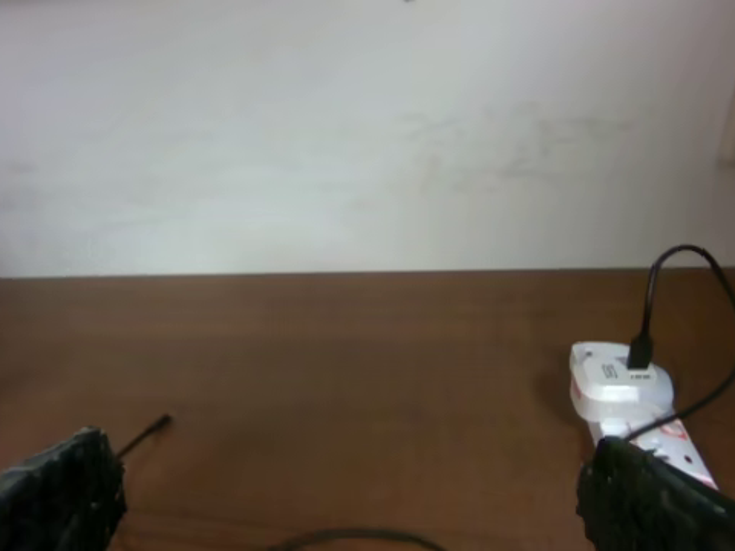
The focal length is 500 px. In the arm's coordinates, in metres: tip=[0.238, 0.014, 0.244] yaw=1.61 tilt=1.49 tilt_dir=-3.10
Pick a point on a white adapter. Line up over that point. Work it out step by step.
White adapter: at (620, 395)
Where the gripper would land: below the image
Offset right in the image ≈ 0.183 m
Offset up in the image ≈ 0.220 m
Image right, in the arm's axes = (cos(yaw), sin(yaw)) = (cos(1.61), sin(1.61)) = (-0.039, 0.999)
Image up, in the arm's axes = (-sin(yaw), cos(yaw)) = (-0.999, -0.039)
Move = offset right × image right + offset up × image up = 0.183 × (-0.039, 0.999) + 0.220 × (-0.999, -0.039) = (-0.227, 0.174) m
New position = tip + move = (0.238, 0.014) + (-0.227, 0.174) = (0.011, 0.188) m
Length of the move = √((-0.227)² + 0.174²) = 0.286 m
Lined up to begin with (within 0.02 m)? 0.286 ≥ 0.02, so no
